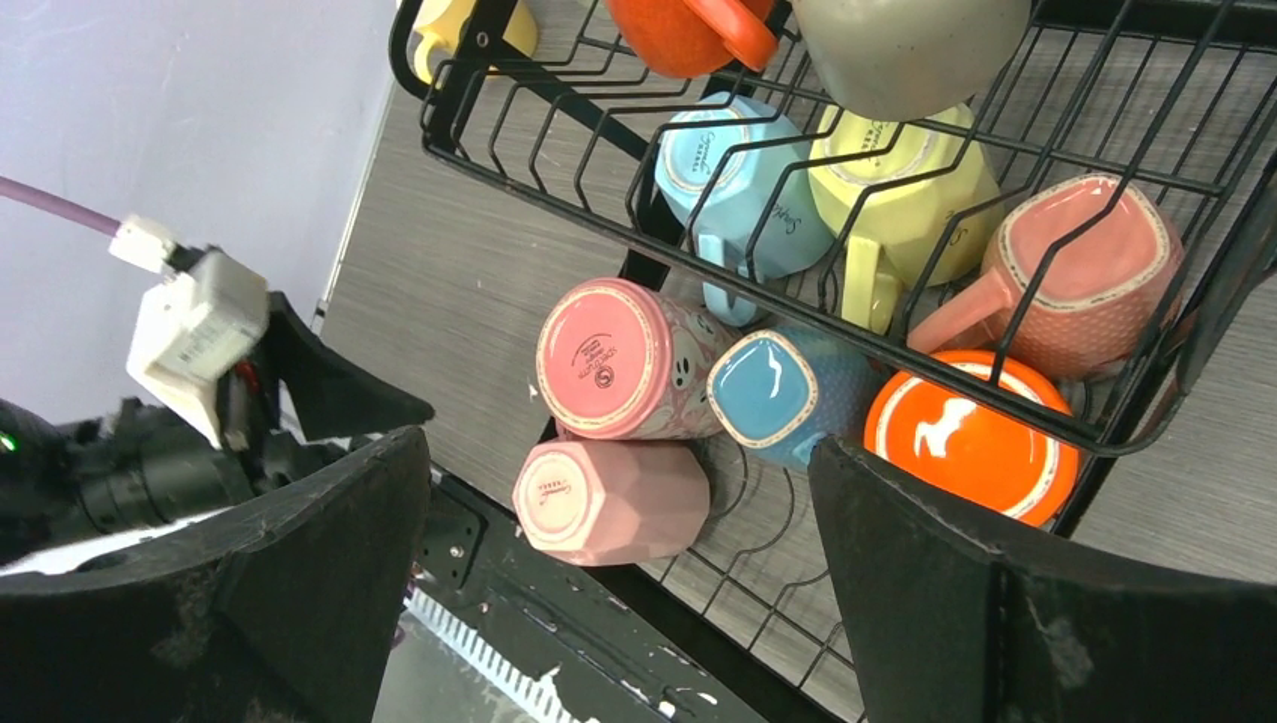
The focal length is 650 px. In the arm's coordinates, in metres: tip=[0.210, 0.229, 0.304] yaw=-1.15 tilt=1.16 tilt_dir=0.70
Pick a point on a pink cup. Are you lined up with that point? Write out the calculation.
Pink cup: at (631, 347)
Going straight down, the gripper lands at: (885, 480)
Error right in the picture: about -0.090 m
Error up in the picture: about 0.066 m
Picture right, in the arm's axes = (cos(yaw), sin(yaw)) = (cos(-1.15), sin(-1.15)) = (0.408, -0.913)
Picture up, in the arm's axes = (-sin(yaw), cos(yaw)) = (0.913, 0.408)
Move = error right * picture right + error up * picture up = -0.090 * (0.408, -0.913) + 0.066 * (0.913, 0.408) = (0.024, 0.109) m
Goal = tip + move = (0.210, 0.229) + (0.024, 0.109) = (0.234, 0.338) m
Distance to move = sqrt(0.024^2 + 0.109^2) = 0.112 m
Lined up (within 0.02 m)? 0.112 >= 0.02, so no
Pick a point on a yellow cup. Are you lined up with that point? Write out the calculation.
Yellow cup: at (902, 219)
Going straight down, the gripper lands at: (885, 480)
Error right in the picture: about 0.040 m
Error up in the picture: about 0.110 m
Picture right, in the arm's axes = (cos(yaw), sin(yaw)) = (cos(-1.15), sin(-1.15)) = (0.408, -0.913)
Picture up, in the arm's axes = (-sin(yaw), cos(yaw)) = (0.913, 0.408)
Move = error right * picture right + error up * picture up = 0.040 * (0.408, -0.913) + 0.110 * (0.913, 0.408) = (0.117, 0.008) m
Goal = tip + move = (0.210, 0.229) + (0.117, 0.008) = (0.327, 0.237) m
Distance to move = sqrt(0.117^2 + 0.008^2) = 0.117 m
Lined up (within 0.02 m)? 0.117 >= 0.02, so no
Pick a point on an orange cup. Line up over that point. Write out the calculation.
Orange cup: at (955, 443)
Going straight down, the gripper lands at: (885, 480)
Error right in the picture: about 0.051 m
Error up in the picture: about 0.012 m
Picture right, in the arm's axes = (cos(yaw), sin(yaw)) = (cos(-1.15), sin(-1.15)) = (0.408, -0.913)
Picture up, in the arm's axes = (-sin(yaw), cos(yaw)) = (0.913, 0.408)
Move = error right * picture right + error up * picture up = 0.051 * (0.408, -0.913) + 0.012 * (0.913, 0.408) = (0.032, -0.042) m
Goal = tip + move = (0.210, 0.229) + (0.032, -0.042) = (0.242, 0.187) m
Distance to move = sqrt(0.032^2 + (-0.042)^2) = 0.053 m
Lined up before the move (within 0.02 m)? 0.053 >= 0.02, so no
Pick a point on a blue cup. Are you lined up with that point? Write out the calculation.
Blue cup: at (795, 240)
Going straight down, the gripper lands at: (885, 480)
Error right in the picture: about -0.024 m
Error up in the picture: about 0.133 m
Picture right, in the arm's axes = (cos(yaw), sin(yaw)) = (cos(-1.15), sin(-1.15)) = (0.408, -0.913)
Picture up, in the arm's axes = (-sin(yaw), cos(yaw)) = (0.913, 0.408)
Move = error right * picture right + error up * picture up = -0.024 * (0.408, -0.913) + 0.133 * (0.913, 0.408) = (0.112, 0.076) m
Goal = tip + move = (0.210, 0.229) + (0.112, 0.076) = (0.322, 0.305) m
Distance to move = sqrt(0.112^2 + 0.076^2) = 0.135 m
Lined up (within 0.02 m)? 0.135 >= 0.02, so no
